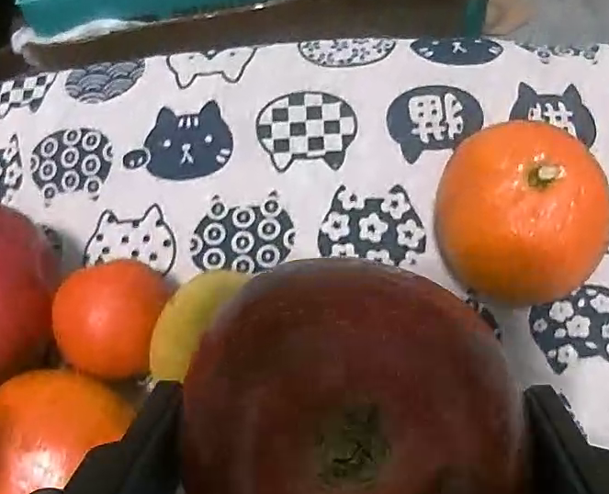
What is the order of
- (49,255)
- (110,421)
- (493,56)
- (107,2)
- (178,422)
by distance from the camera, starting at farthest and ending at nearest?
1. (107,2)
2. (493,56)
3. (49,255)
4. (110,421)
5. (178,422)

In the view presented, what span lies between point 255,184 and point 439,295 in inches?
5.69

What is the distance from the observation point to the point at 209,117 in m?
0.235

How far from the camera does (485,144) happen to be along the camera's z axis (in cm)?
17.8

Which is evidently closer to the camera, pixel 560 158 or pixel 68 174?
pixel 560 158

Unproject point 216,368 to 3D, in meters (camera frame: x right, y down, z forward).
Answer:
(-0.015, 0.020, 0.092)

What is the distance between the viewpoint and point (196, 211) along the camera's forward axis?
231mm

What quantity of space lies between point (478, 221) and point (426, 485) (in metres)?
0.114

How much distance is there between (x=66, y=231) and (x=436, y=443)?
20.2 cm

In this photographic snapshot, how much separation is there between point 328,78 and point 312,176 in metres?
0.043

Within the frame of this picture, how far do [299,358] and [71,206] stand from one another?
18.7 centimetres

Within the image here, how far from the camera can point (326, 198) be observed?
0.741 feet

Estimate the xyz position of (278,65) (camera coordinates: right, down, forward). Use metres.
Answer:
(-0.012, -0.078, 0.237)

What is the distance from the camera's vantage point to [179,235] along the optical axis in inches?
8.96

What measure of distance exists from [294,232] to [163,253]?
0.054m

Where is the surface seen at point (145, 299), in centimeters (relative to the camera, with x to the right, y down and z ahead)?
(-5.3, 1.7, 18.4)

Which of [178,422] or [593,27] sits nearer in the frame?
[178,422]

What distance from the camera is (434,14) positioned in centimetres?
39.2

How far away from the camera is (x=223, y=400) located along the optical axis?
0.284ft

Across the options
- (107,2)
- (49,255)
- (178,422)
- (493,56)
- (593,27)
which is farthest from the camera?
(593,27)

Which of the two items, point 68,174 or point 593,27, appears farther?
point 593,27

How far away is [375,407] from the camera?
3.13 inches

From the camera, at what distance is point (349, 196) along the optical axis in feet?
0.737
